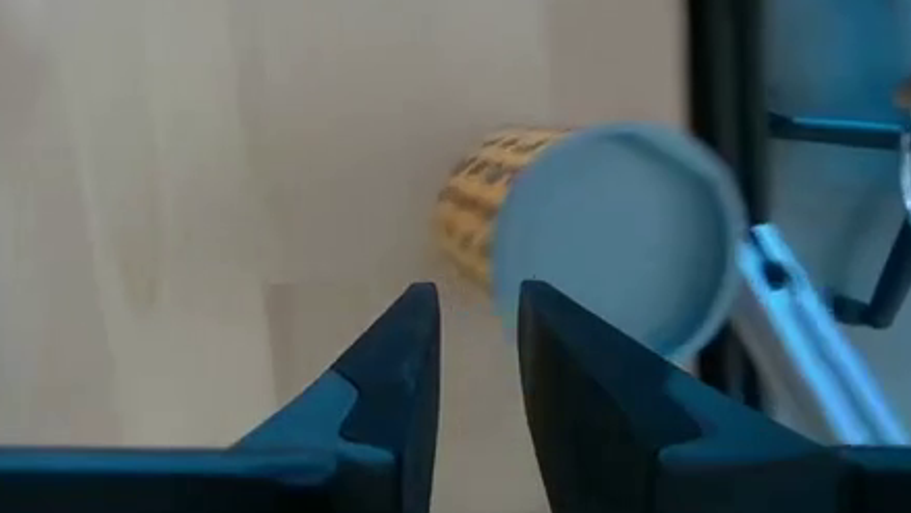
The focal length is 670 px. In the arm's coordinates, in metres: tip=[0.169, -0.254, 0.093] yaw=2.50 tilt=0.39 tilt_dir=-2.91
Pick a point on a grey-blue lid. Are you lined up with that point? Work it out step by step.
Grey-blue lid: at (621, 225)
Where the gripper would land: (357, 239)
Offset right in the picture: about 0.053 m
Offset up in the picture: about 0.009 m
Picture right, in the arm's axes = (cos(yaw), sin(yaw)) = (cos(2.50), sin(2.50)) = (-0.801, 0.598)
Picture up, in the arm's axes = (-sin(yaw), cos(yaw)) = (-0.598, -0.801)
Move = offset right * picture right + offset up * picture up = 0.053 * (-0.801, 0.598) + 0.009 * (-0.598, -0.801) = (-0.048, 0.024) m
Target = tip + move = (0.169, -0.254) + (-0.048, 0.024) = (0.121, -0.230) m
Length of the move = sqrt((-0.048)^2 + 0.024^2) = 0.054 m
Lined up (within 0.02 m)? 0.054 >= 0.02, so no
